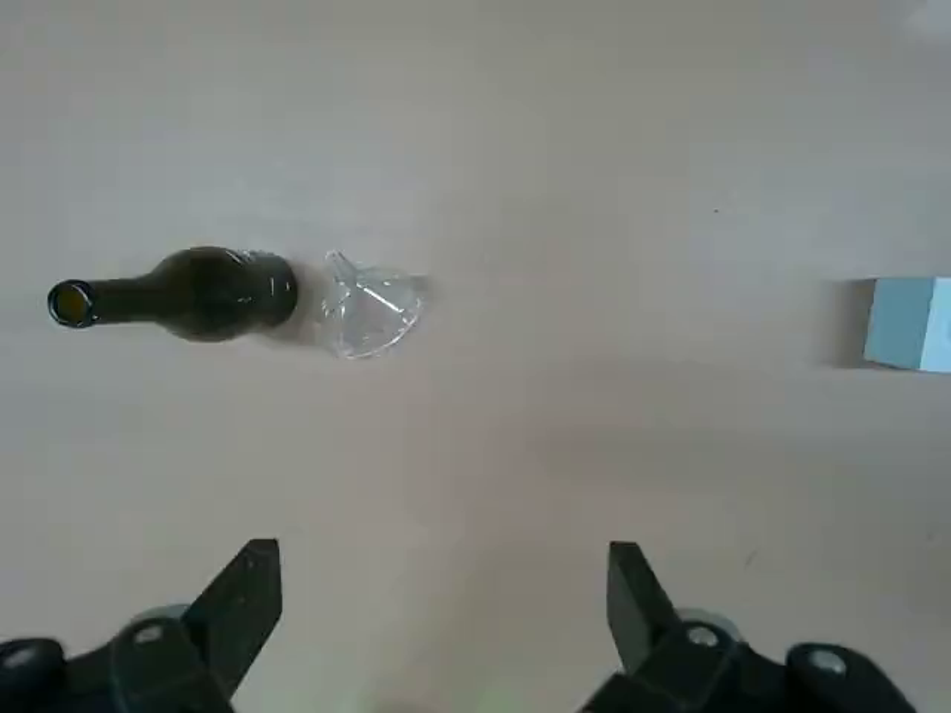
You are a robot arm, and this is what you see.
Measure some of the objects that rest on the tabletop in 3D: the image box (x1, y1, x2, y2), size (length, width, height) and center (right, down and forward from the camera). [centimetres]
1. dark green glass bottle: [48, 247, 299, 342]; [7.3, 7.3, 27.7]; [-21.8, -5.5, 49.3] cm

